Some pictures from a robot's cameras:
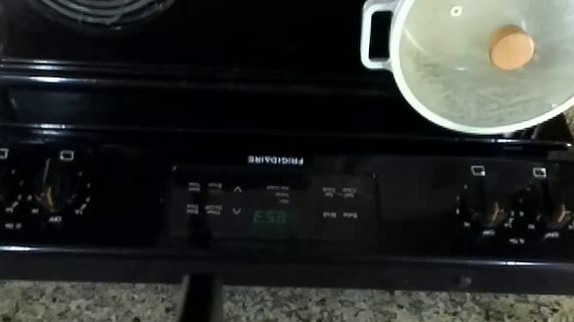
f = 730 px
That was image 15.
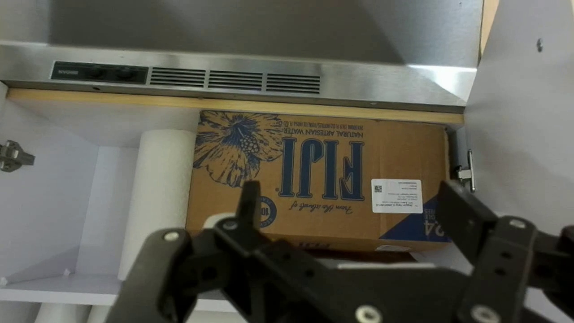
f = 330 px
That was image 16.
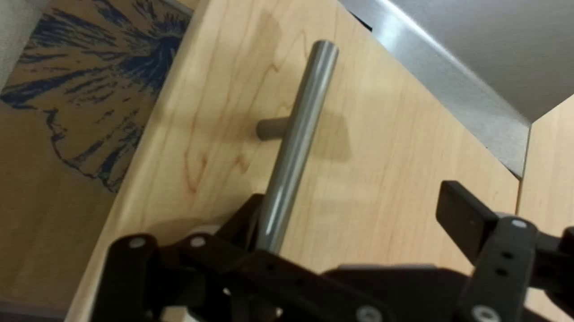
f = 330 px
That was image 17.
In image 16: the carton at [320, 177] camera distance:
50 cm
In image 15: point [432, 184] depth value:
86 cm
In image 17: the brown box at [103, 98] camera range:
19 cm
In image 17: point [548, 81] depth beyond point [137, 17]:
12 cm
